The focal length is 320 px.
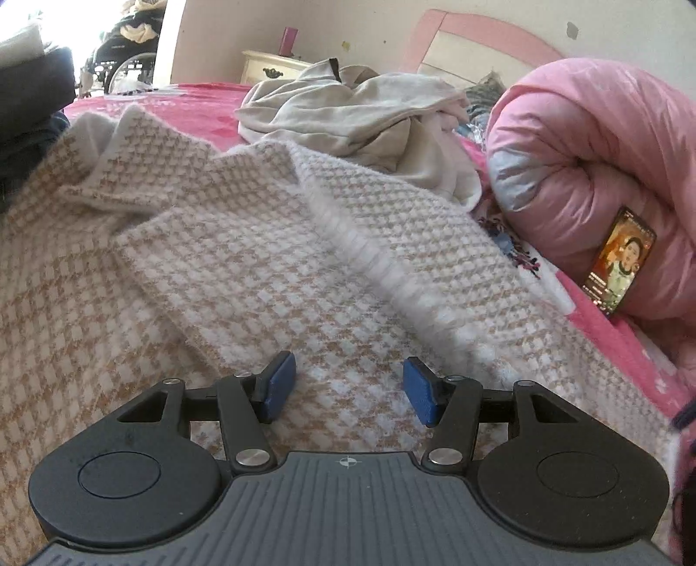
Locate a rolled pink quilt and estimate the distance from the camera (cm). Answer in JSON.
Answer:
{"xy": [600, 174], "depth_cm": 33.6}

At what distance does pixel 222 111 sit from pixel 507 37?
118.9 centimetres

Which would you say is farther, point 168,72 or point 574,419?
point 168,72

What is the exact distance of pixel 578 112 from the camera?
29.5 centimetres

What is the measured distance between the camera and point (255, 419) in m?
0.075

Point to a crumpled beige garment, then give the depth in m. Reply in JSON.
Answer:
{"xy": [348, 113], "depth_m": 0.419}

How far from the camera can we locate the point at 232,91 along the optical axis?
650mm

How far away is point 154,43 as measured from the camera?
3.893 feet

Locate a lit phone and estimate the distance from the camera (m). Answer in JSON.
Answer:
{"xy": [620, 260], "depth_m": 0.330}

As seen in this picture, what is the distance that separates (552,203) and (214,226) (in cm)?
39.7

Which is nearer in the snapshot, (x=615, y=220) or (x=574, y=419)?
(x=574, y=419)

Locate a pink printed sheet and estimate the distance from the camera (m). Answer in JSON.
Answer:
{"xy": [196, 105], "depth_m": 0.508}

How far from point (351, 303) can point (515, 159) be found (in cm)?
33.2

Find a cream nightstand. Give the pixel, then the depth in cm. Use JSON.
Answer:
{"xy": [270, 68], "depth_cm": 124.3}

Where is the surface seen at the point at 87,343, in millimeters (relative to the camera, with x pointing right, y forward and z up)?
(-130, 120, -28)

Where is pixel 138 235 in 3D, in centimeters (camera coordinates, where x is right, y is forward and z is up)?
(-13.4, 17.2, 3.2)

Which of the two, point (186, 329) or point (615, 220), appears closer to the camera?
point (186, 329)

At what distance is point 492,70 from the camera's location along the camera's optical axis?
3.298 ft

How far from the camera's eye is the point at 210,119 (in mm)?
462

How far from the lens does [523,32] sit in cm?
87.2

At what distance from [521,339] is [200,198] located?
24.5 centimetres

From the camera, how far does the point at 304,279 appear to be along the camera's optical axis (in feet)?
0.633
